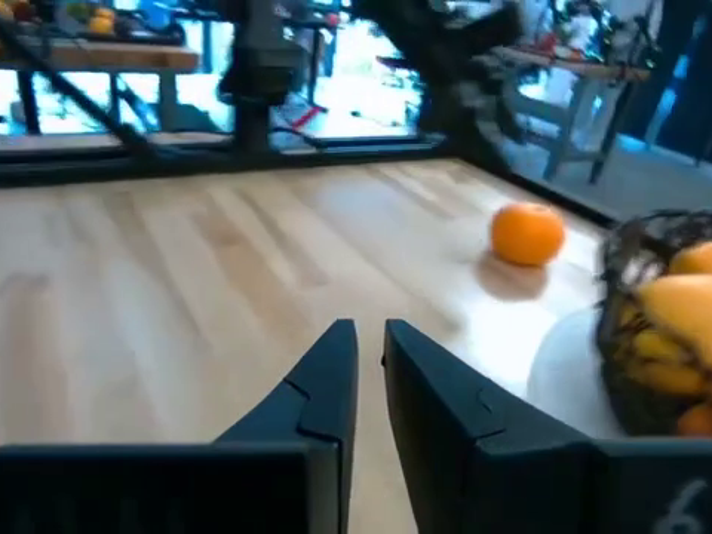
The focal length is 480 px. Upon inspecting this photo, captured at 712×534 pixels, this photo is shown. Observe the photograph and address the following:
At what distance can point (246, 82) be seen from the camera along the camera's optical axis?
1.919 ft

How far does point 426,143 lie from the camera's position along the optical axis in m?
0.825

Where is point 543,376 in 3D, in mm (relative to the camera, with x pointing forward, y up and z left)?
(365, -81, -138)

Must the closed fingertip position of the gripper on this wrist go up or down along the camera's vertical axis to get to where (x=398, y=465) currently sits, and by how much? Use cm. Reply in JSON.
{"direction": "down", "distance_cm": 9.4}

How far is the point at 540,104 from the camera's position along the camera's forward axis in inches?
137.43

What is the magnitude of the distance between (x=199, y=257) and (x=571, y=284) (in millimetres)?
372

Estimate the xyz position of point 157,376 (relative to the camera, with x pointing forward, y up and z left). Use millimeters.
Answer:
(309, -71, 129)

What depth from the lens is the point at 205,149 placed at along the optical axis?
24.85 inches

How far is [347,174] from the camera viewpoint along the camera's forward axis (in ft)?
2.281

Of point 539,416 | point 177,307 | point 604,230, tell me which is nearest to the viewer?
point 539,416

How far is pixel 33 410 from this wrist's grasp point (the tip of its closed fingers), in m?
0.260

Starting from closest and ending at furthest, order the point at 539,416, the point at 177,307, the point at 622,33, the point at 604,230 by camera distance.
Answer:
the point at 539,416 → the point at 177,307 → the point at 604,230 → the point at 622,33

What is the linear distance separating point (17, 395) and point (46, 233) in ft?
0.701

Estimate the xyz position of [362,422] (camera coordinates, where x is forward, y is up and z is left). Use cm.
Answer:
(30.0, -9.6, -0.4)

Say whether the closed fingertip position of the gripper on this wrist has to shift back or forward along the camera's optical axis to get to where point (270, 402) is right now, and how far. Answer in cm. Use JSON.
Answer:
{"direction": "back", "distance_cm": 4.1}

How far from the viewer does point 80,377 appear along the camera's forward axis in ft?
0.977

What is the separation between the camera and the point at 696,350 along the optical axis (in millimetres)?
271

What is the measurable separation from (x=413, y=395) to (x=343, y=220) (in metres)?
0.482

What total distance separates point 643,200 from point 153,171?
3.644 meters

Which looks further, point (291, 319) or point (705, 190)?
point (705, 190)

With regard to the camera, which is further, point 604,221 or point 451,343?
point 604,221

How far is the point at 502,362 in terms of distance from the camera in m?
0.375

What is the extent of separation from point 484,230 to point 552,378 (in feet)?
0.869

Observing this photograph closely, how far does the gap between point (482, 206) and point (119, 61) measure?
128.2 cm

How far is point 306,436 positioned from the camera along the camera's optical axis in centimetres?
6.0

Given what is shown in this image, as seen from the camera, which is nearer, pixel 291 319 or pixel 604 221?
pixel 291 319

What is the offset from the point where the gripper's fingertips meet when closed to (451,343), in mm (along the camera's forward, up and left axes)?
(277, -41, -69)
